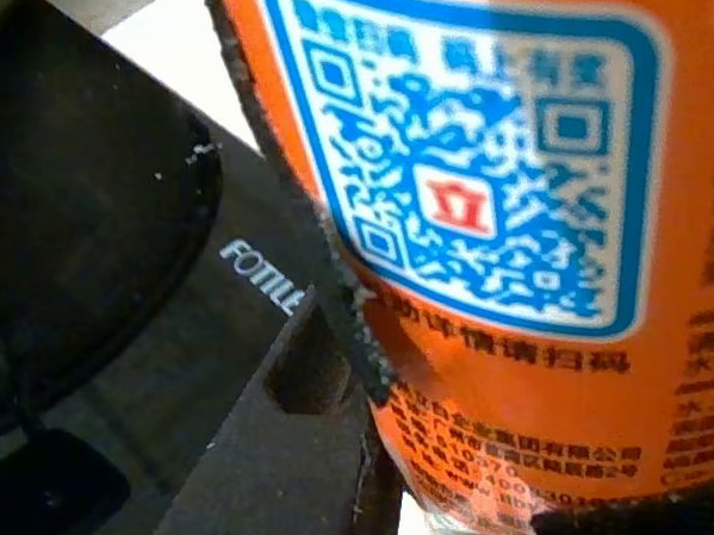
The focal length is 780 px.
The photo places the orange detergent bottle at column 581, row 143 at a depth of 4.5 centimeters.
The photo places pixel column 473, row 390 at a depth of 6.5 centimeters.
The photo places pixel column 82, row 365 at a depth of 20.1 centimeters.
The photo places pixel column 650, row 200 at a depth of 4.6 centimeters.
